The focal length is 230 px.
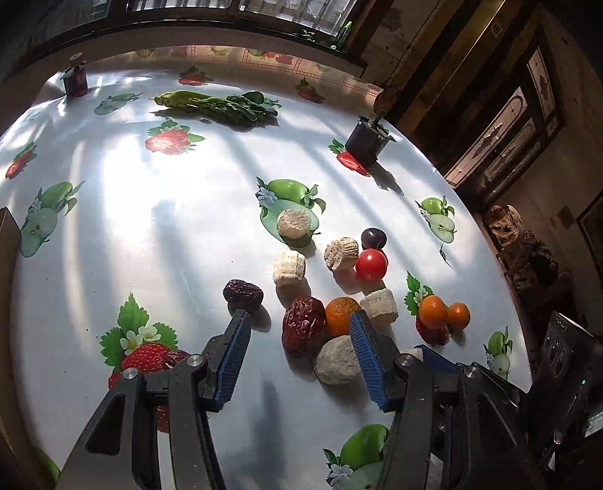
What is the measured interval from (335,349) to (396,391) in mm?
74

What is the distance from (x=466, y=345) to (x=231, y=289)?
273mm

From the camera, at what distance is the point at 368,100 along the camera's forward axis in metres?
0.504

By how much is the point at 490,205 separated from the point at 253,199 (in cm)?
406.2

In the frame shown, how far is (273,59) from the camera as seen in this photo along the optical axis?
0.380 metres

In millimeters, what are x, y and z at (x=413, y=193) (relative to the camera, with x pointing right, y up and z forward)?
(192, 103, 353)

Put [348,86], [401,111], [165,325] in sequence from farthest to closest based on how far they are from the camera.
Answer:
[401,111]
[348,86]
[165,325]

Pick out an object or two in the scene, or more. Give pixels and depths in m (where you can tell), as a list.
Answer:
- fruit-print tablecloth (151, 227): 0.158 m
- beige chunk (337, 359): 0.131 m
- big red date (303, 330): 0.140 m
- small jar (75, 79)
- mandarin (342, 314): 0.154 m
- smaller dark date (243, 294): 0.143 m

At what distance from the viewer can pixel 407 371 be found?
0.222 feet

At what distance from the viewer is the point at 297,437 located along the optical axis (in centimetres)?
11.7

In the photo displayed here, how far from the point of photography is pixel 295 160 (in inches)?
10.75

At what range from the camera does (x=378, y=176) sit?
337 mm

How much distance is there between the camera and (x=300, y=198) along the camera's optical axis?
238 mm

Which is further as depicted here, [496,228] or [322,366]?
[496,228]

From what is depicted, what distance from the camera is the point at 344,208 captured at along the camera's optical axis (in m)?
0.256

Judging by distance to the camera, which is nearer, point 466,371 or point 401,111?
point 466,371

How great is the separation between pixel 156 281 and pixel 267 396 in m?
0.108

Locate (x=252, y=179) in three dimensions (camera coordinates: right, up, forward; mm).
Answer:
(-49, 76, 227)
